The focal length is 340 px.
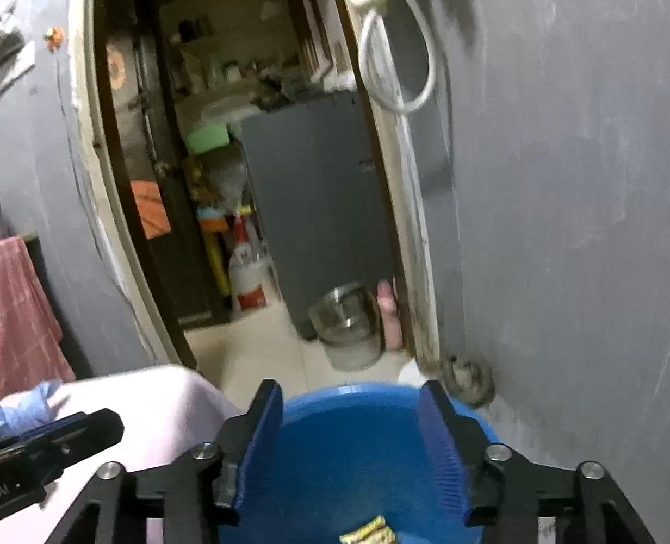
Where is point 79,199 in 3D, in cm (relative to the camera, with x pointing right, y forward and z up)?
(-63.0, 63.3, 19.5)

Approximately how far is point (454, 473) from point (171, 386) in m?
0.307

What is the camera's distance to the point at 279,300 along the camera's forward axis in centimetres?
175.1

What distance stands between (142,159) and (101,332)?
971 mm

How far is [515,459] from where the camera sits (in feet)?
0.215

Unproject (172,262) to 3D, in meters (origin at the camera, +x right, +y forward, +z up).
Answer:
(-0.794, 1.496, 0.060)

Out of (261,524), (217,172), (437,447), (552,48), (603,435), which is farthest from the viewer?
(217,172)

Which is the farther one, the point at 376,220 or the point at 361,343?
the point at 376,220

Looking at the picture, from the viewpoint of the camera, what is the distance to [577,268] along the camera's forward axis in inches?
16.92

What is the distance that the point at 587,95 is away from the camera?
305 mm

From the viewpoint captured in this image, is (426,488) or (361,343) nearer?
(426,488)

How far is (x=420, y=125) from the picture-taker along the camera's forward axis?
28.92 inches

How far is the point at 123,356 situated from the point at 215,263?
93.0 centimetres

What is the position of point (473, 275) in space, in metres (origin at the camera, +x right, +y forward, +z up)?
(0.350, 0.794, -0.004)

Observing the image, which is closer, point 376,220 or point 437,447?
point 437,447

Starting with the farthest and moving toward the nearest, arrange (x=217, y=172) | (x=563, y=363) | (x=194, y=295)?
(x=217, y=172) > (x=194, y=295) > (x=563, y=363)

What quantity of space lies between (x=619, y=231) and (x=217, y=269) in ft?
5.450

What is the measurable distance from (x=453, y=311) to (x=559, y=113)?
636 mm

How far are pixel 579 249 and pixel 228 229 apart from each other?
1537 millimetres

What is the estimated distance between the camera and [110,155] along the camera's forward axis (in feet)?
2.218

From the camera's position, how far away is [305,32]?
1629mm

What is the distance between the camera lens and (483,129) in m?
0.583

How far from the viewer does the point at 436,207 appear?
801 millimetres
